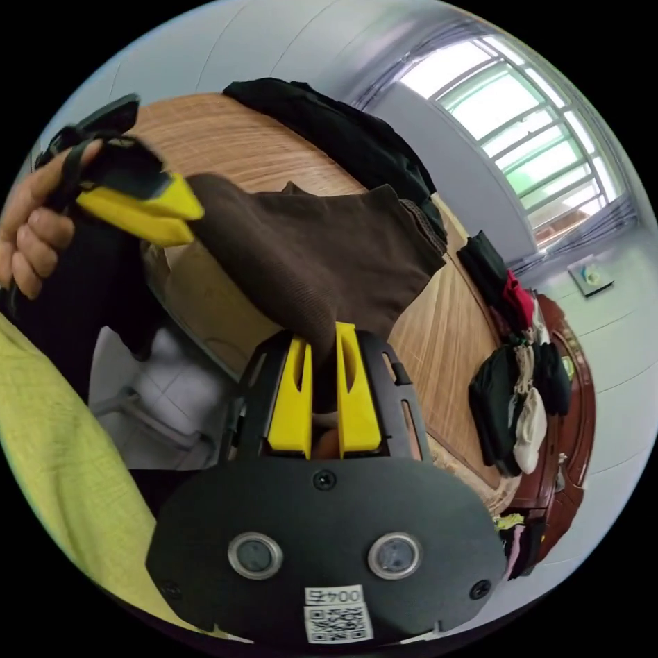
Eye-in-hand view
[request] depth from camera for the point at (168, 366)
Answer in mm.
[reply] 580 millimetres.
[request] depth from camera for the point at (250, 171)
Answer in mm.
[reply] 298 millimetres.
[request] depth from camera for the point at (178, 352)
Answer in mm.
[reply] 616 millimetres.
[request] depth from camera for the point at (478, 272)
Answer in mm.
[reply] 799 millimetres.
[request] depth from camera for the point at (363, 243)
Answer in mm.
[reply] 345 millimetres.
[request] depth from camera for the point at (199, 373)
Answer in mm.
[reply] 635 millimetres.
